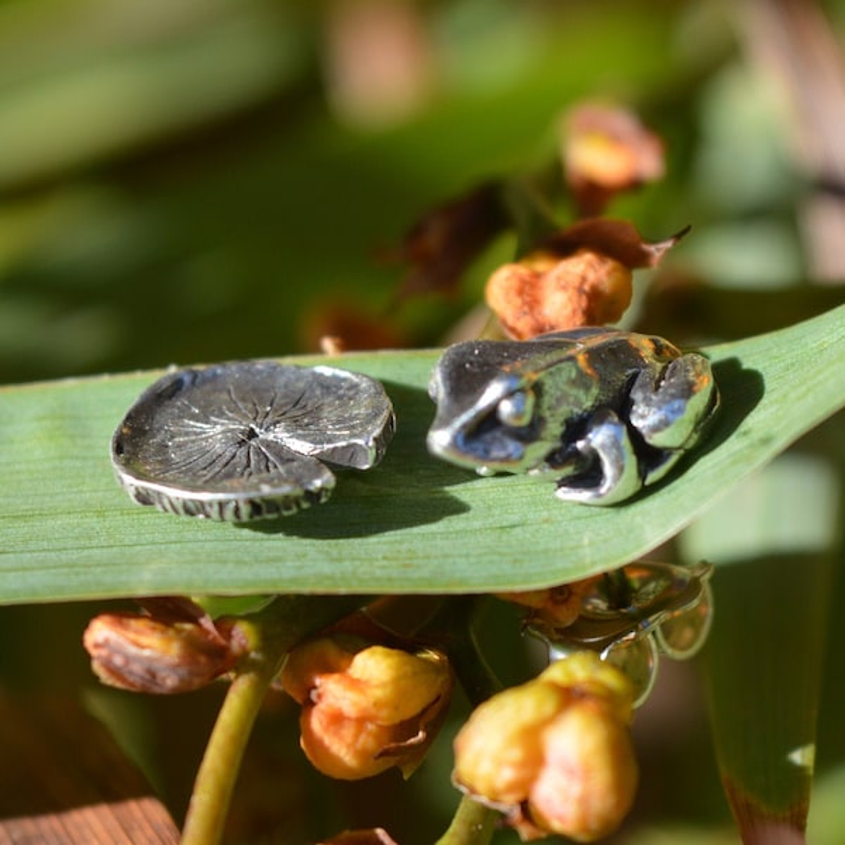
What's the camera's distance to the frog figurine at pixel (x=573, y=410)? ~6.8 cm
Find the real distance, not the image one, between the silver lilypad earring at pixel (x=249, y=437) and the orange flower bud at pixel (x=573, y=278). ~1.4 cm
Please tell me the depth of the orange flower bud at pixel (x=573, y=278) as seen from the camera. ~7.4 cm
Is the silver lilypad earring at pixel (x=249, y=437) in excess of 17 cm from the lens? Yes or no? no
